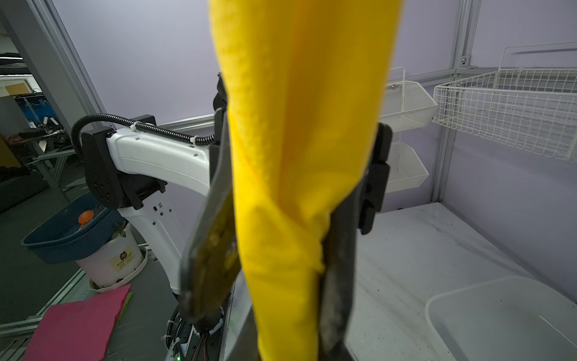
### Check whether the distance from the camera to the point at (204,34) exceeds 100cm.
no

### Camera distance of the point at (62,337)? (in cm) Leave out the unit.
52.4

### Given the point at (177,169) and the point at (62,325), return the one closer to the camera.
point at (177,169)

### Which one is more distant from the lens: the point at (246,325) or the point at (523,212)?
point at (523,212)

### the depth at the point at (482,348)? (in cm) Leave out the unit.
38.9

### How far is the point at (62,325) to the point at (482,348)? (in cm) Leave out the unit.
95.7

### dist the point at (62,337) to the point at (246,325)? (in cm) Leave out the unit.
77.8

